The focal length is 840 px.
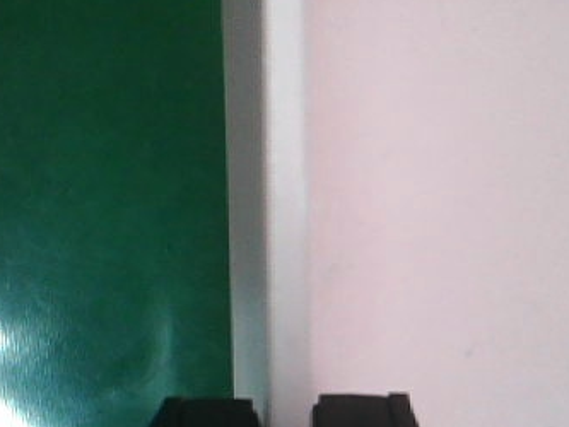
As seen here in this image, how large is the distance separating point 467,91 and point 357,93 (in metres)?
0.026

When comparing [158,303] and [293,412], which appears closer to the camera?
[293,412]

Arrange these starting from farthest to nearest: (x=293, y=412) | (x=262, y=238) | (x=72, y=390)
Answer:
(x=72, y=390), (x=262, y=238), (x=293, y=412)

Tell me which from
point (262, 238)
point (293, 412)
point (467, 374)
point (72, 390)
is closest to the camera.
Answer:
point (293, 412)

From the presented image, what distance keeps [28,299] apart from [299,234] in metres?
0.221

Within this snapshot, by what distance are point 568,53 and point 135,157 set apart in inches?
7.48

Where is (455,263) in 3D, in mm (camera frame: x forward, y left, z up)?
(196, -40, -12)

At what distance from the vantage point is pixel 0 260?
0.323 meters

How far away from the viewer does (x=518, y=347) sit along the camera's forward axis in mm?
196

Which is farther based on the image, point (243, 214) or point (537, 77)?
point (537, 77)

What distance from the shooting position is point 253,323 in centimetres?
13.6

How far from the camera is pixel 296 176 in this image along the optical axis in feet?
0.415

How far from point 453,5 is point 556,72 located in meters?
0.029

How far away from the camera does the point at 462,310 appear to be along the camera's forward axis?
19.5cm

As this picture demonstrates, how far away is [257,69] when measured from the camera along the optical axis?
140mm

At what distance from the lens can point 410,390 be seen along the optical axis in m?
0.191

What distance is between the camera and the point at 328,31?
7.74 inches

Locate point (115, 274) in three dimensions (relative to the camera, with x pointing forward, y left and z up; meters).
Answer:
(0.328, 0.066, -0.024)

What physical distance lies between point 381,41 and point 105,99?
0.179m

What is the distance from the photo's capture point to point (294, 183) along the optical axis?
0.126 m

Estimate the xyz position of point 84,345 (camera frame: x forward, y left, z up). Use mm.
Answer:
(319, 76, -50)

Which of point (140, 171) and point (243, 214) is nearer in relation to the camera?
point (243, 214)

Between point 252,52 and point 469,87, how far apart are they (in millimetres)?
70
